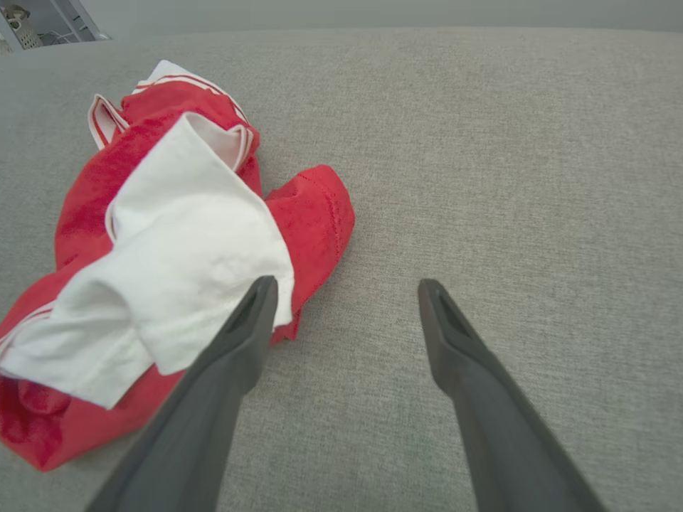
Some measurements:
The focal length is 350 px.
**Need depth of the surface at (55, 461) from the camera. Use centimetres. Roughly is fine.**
15 centimetres.

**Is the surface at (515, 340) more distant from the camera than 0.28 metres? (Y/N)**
N.

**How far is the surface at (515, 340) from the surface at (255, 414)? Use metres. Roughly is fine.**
0.13 metres.

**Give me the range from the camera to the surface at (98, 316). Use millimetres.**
140 millimetres.

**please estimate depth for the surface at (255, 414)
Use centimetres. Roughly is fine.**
17 centimetres.

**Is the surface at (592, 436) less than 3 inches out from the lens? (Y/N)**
N.

